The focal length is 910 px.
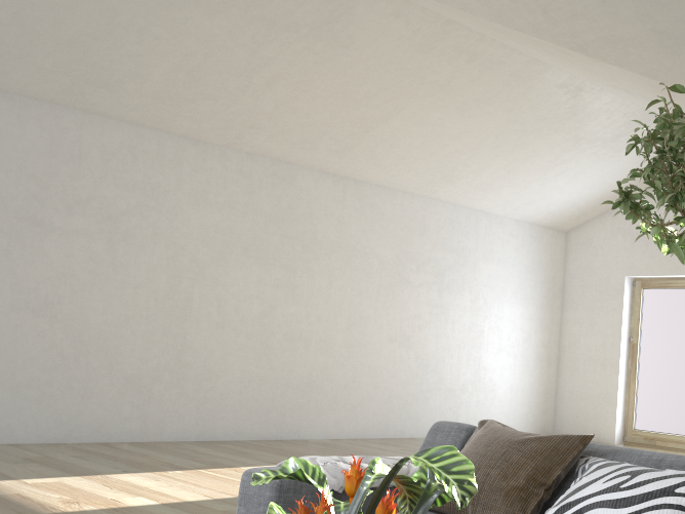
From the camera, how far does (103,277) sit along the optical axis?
8094 mm

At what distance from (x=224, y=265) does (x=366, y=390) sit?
220 cm

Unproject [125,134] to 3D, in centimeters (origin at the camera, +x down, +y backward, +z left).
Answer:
(-105, -827, 185)

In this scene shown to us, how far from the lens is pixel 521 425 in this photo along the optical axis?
11479mm

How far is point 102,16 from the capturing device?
698 centimetres

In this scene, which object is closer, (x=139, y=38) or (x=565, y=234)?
(x=139, y=38)

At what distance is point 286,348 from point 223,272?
3.41ft

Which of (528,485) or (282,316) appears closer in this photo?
(528,485)

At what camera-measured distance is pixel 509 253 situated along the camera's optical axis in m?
11.4

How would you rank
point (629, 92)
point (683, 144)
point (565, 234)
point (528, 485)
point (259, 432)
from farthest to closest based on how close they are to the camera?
point (565, 234) → point (259, 432) → point (629, 92) → point (683, 144) → point (528, 485)

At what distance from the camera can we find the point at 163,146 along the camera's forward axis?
849cm

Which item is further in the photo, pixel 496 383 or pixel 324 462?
pixel 496 383

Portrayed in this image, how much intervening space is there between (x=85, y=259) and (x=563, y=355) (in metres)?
6.58

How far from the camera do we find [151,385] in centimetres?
832

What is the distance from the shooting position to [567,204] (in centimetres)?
1132

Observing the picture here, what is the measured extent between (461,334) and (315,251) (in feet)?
7.77

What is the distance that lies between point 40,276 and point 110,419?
4.42 feet

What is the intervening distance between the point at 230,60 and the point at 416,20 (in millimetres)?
1543

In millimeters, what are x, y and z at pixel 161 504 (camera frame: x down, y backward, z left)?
(1384, -5187, 1004)

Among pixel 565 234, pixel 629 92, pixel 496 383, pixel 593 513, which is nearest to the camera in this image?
pixel 593 513

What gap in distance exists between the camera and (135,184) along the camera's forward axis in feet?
27.3

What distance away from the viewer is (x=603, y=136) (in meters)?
9.76

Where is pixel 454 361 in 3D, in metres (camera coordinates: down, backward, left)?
(1.25, -10.74, -1.33)
